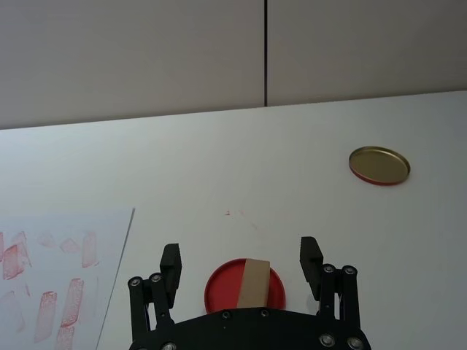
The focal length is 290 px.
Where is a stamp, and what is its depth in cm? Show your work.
Position in the image: (255, 283)
Edges: (242, 282), (268, 286)
Apparent span = √((268 − 242)² + (286 − 282)²) = 26 px
Actual span ≈ 1.8 cm
Distance from the camera = focal length × actual span / apparent span = 290 × 1.8 / 26 = 20.1 cm
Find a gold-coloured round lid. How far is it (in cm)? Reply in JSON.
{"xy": [379, 165], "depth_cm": 33.3}
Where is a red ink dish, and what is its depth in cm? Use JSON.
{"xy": [220, 291], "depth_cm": 23.7}
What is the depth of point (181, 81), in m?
0.422
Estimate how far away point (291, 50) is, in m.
0.400
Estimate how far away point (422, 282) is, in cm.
23.3
